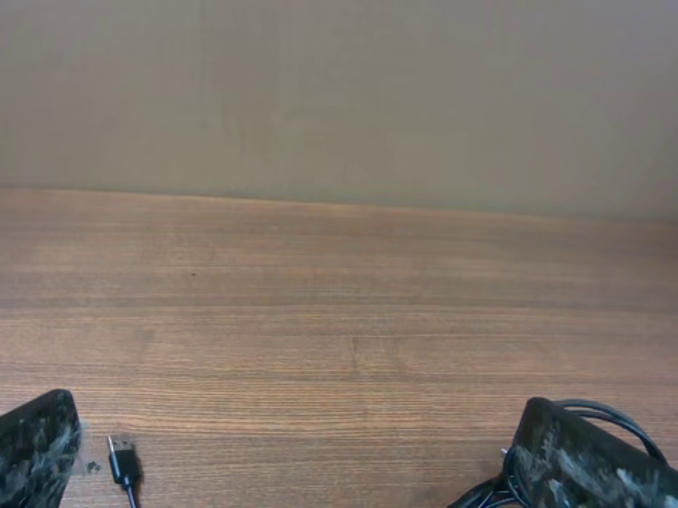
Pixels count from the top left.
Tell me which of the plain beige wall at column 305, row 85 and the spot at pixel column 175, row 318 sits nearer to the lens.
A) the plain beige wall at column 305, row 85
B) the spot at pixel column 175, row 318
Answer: B)
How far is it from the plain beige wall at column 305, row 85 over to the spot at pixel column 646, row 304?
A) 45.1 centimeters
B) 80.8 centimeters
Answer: A)
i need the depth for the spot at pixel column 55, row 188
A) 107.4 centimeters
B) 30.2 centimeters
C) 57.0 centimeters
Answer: C)
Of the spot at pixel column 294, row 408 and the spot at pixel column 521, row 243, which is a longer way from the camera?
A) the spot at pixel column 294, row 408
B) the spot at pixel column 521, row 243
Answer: B)
